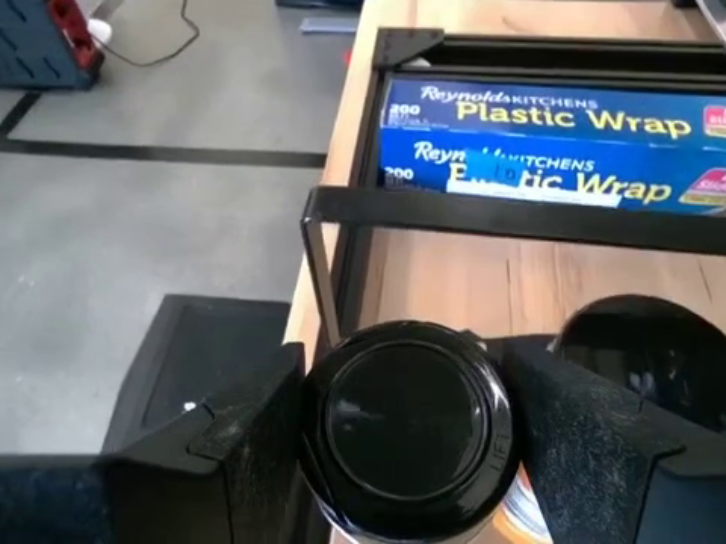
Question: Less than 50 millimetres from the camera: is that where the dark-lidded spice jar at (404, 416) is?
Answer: No.

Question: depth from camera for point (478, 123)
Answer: 309 millimetres.

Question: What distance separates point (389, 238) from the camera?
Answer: 333 millimetres.

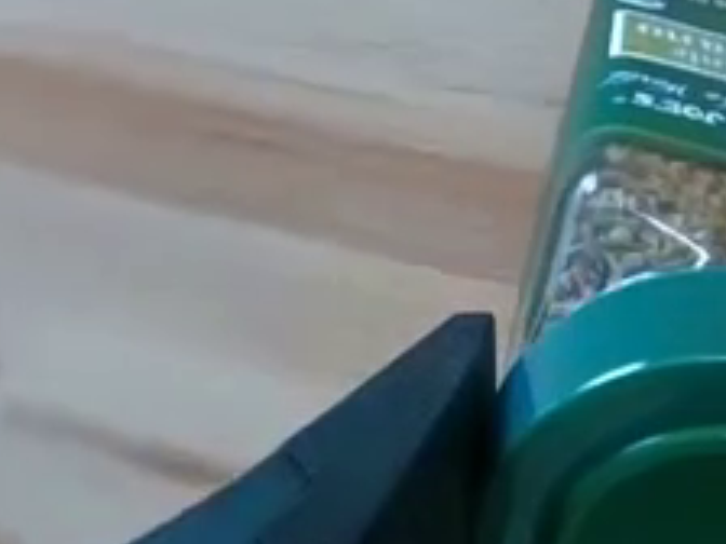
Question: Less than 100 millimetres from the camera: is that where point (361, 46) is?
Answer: No.

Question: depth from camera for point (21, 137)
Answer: 281 millimetres.

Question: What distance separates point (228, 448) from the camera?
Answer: 300 millimetres.

